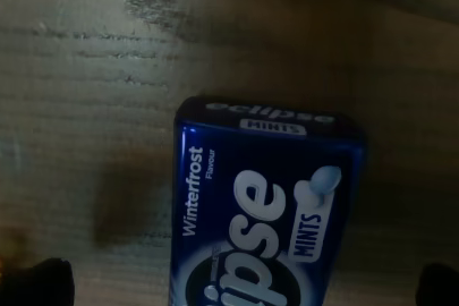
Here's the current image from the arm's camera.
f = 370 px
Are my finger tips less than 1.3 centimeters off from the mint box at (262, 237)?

no

